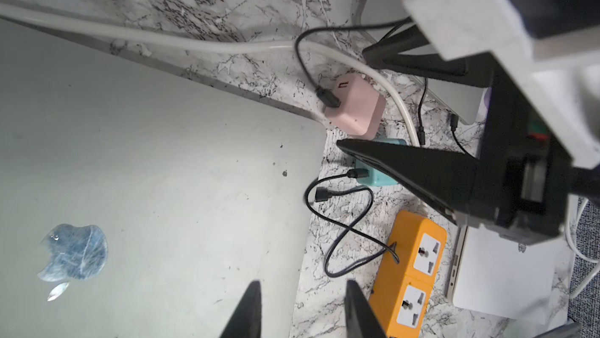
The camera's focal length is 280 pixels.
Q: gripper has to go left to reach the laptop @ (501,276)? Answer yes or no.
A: No.
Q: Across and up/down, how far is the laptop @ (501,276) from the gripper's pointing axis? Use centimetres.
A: right by 28.8; down by 25.9
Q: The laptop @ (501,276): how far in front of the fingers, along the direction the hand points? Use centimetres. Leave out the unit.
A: 21.0
